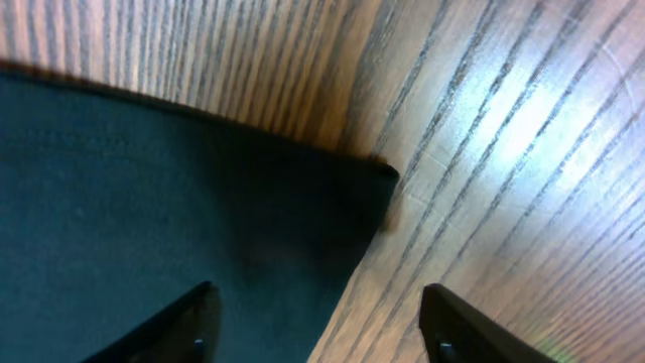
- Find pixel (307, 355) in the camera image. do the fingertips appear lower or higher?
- higher
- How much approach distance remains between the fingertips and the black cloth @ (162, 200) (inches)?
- roughly 0.9 inches
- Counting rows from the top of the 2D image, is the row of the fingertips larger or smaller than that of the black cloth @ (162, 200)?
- larger
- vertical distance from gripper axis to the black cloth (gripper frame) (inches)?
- 0.8 inches up
